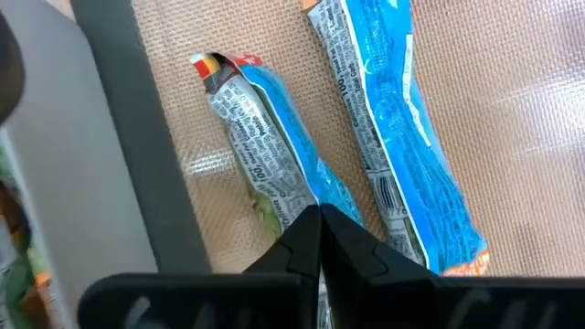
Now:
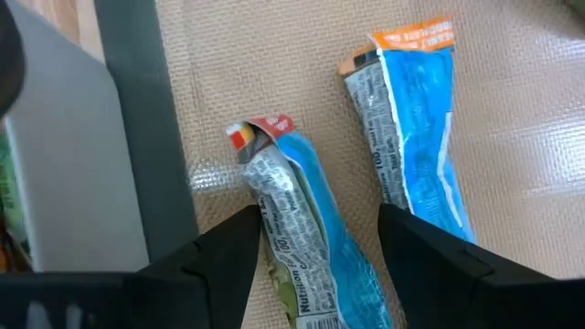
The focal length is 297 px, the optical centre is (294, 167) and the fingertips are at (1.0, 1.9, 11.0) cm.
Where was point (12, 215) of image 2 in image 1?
out of view
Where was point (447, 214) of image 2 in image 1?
[413, 133]
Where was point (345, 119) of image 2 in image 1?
[312, 55]
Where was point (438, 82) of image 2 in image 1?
[395, 6]
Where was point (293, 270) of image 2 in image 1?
[274, 199]
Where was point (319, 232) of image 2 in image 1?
[291, 156]
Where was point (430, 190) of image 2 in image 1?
[394, 110]
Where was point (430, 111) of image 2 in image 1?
[388, 32]
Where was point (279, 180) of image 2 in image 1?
[246, 106]
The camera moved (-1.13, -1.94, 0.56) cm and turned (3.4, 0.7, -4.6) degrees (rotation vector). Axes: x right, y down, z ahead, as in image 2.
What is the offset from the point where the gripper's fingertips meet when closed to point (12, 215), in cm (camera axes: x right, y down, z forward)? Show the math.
In image 1: out of view, so can't triangulate
Estimated depth ≈ 9.0 cm
Right of the camera = (x − centre x) × depth ÷ focal length = (12 − 294) × 9.0 ÷ 297 = -8.5 cm
Down from the camera = (y − centre y) × depth ÷ focal length = (215 − 167) × 9.0 ÷ 297 = 1.5 cm
Offset = (right, down, depth) − fingertips = (-8.5, 1.5, 9.0) − (1.0, 1.9, 11.0) = (-9.5, -0.4, -2.0) cm
Between the fingers? no
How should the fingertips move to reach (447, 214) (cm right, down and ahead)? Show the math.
In image 1: (413, 133)
Lens distortion: small
With the camera's turn undone = (413, 133) rotated by (-3.4, -0.7, 4.6) degrees = (410, 160)
Disparity in y = 160 − 214 = -54 px
Pixels from centre = 160 − 167 = -7 px
Depth = (focal length × move down − pixels from centre × move ahead) ÷ disparity = (297 × (-1.94) − (-7) × 0.56) ÷ (-54) = (-576.18 − (-3.92)) ÷ (-54) = -572.26 ÷ (-54) = 10.6 cm
Right of the camera = (x − centre x) × depth ÷ focal length = (447 − 294) × 10.6 ÷ 297 = 5.5 cm
Down from the camera = (y − centre y) × depth ÷ focal length = (214 − 167) × 10.6 ÷ 297 = 1.7 cm
Offset = (right, down, depth) − fingertips = (5.5, 1.7, 10.6) − (1.0, 1.9, 11.0) = (4.5, -0.2, -0.4) cm
Between the fingers? maybe
